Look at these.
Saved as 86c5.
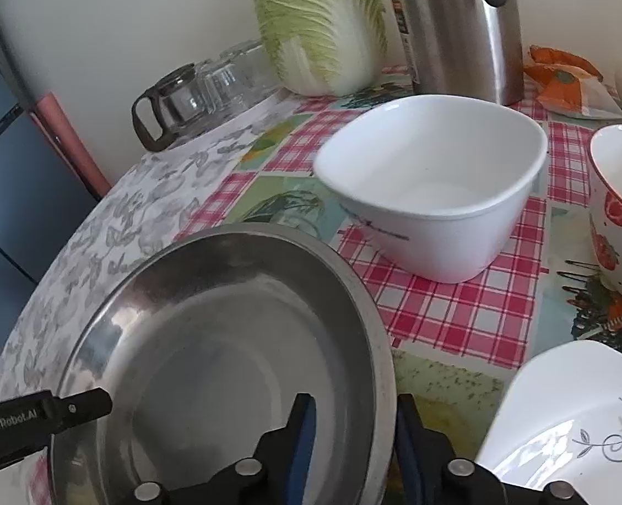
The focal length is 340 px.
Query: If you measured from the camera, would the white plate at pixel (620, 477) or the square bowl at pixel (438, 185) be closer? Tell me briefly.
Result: The white plate is closest.
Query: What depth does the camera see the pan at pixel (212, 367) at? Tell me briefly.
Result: That's 17.1 cm.
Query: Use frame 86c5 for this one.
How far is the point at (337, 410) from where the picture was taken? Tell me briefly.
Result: 13.0 cm or so.
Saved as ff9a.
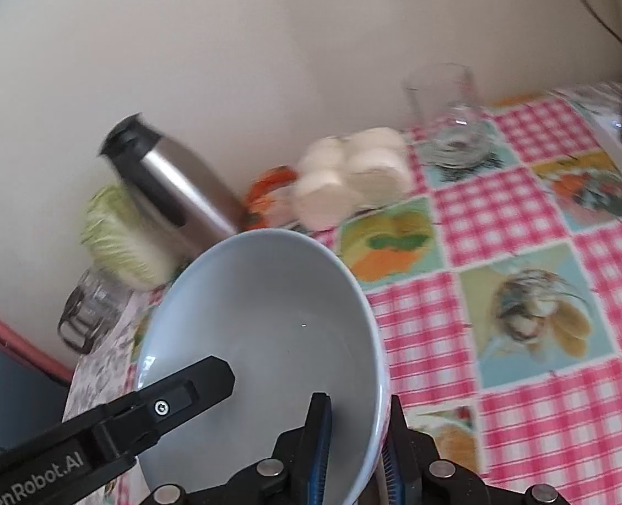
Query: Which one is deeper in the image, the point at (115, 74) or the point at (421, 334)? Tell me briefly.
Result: The point at (115, 74) is deeper.
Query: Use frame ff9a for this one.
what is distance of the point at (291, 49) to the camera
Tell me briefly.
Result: Approximately 45.7 cm.
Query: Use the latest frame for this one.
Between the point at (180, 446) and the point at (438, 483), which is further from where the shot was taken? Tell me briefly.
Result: The more distant is the point at (180, 446).
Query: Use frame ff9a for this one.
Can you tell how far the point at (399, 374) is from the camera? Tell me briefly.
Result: Roughly 25.9 cm from the viewpoint.
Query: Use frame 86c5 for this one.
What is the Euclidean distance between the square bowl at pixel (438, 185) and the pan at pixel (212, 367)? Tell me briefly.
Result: My estimate is 18.0 cm.
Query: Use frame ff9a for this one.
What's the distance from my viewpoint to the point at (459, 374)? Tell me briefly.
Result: 23.1 cm, roughly.
